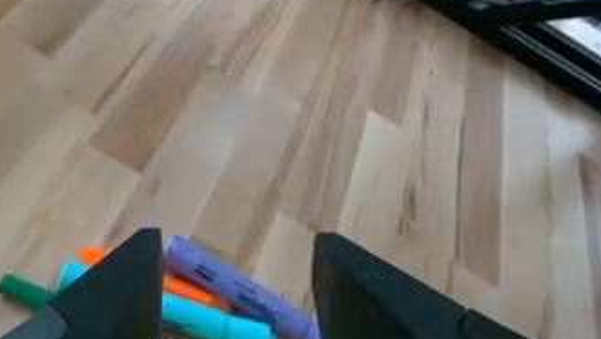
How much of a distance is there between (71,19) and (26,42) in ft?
0.14

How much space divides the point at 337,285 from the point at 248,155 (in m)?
0.32

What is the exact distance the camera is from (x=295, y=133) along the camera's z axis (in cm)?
44.1

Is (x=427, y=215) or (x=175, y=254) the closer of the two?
(x=175, y=254)

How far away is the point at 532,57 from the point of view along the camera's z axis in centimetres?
66.4

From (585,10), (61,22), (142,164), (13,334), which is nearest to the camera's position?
(13,334)

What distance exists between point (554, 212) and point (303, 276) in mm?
275

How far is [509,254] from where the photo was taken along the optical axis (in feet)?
1.60

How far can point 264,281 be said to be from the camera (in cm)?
35.8

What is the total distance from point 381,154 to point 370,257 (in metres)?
0.38

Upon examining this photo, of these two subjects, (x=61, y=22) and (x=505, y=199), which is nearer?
(x=61, y=22)

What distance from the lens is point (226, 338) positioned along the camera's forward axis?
31.5 cm

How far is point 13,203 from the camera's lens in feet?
0.98

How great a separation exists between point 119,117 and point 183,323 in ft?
0.46

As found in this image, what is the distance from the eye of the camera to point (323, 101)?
18.74 inches

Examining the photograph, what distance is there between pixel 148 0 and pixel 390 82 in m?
0.22

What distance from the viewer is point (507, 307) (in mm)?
453

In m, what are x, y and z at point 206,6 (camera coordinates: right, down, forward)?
(-0.076, -0.132, 0.469)

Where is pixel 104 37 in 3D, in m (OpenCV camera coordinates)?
(-0.137, -0.093, 0.397)

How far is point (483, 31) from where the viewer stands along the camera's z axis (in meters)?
0.65

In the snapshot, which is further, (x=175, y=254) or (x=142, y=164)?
(x=142, y=164)

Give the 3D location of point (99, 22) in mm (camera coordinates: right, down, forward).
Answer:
(-143, -105, 401)

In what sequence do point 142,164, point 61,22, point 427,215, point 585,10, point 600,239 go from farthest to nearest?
point 585,10 > point 600,239 > point 427,215 > point 61,22 > point 142,164
